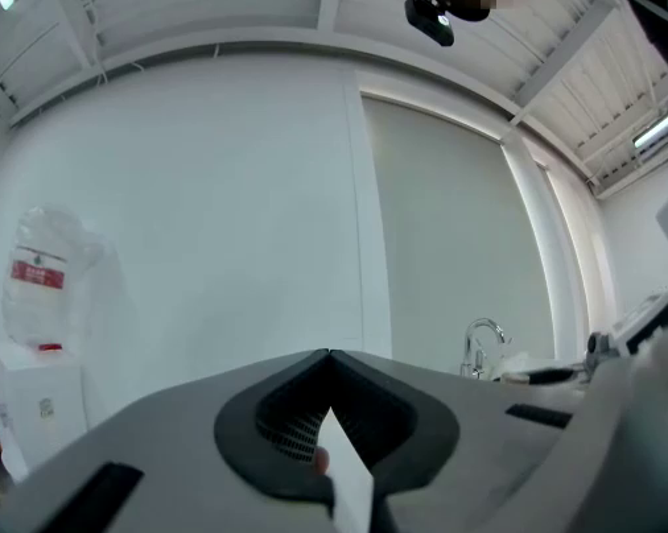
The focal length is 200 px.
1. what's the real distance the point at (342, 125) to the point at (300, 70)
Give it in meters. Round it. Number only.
0.61
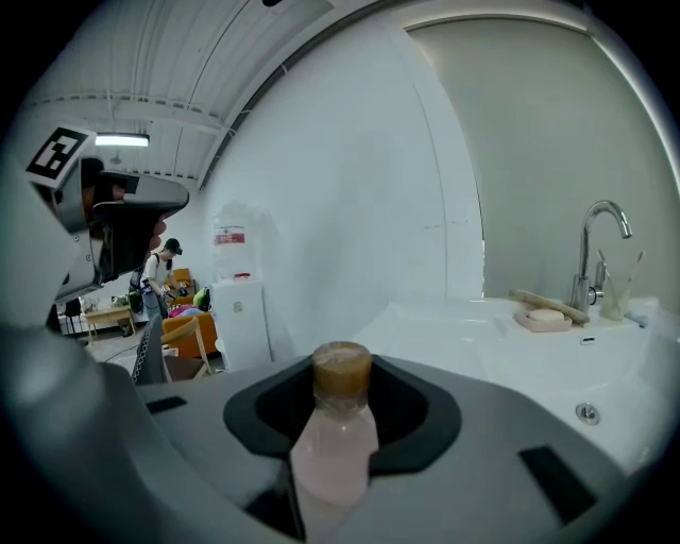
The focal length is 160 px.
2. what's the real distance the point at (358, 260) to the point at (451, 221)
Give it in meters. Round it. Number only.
0.32
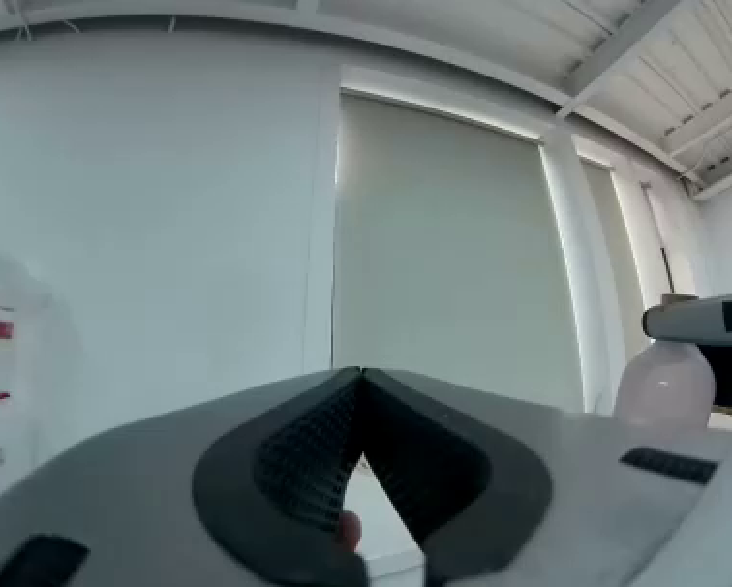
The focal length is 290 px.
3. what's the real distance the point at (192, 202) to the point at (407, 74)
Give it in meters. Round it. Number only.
1.36
